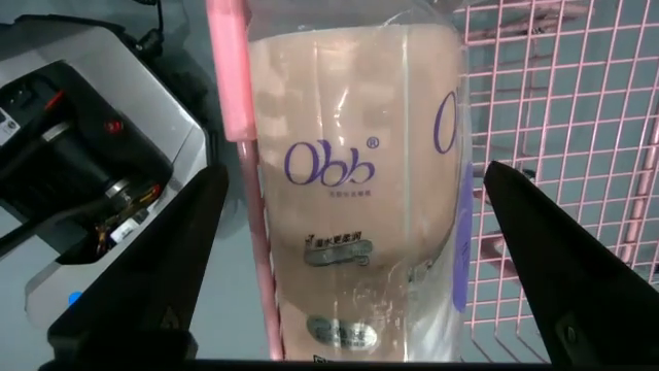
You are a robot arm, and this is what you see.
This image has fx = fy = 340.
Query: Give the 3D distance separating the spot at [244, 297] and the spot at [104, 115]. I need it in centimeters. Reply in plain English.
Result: Just about 61.0 centimetres.
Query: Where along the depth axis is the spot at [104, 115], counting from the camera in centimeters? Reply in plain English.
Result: Roughly 61.2 centimetres from the viewpoint.
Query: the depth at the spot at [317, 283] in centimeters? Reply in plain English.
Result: Looks like 12.1 centimetres.
